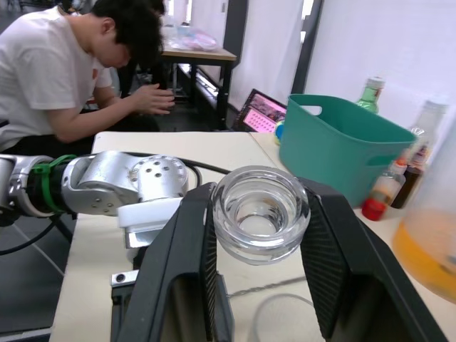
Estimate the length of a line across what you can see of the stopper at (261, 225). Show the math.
Actual size ≈ 3.1 cm
Edges: (257, 165), (265, 263)
Apparent size = √((265 − 257)² + (263 − 165)²) = 98 px
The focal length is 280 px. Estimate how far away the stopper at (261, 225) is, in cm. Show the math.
Depth = focal length × actual size / apparent size = 280 × 3.1 / 98 = 8.9 cm
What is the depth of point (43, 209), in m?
0.292
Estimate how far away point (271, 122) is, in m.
1.233
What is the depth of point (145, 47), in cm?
89.6
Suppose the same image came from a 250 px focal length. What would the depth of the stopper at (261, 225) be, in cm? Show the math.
Depth = focal length × actual size / apparent size = 250 × 3.1 / 98 = 7.9 cm
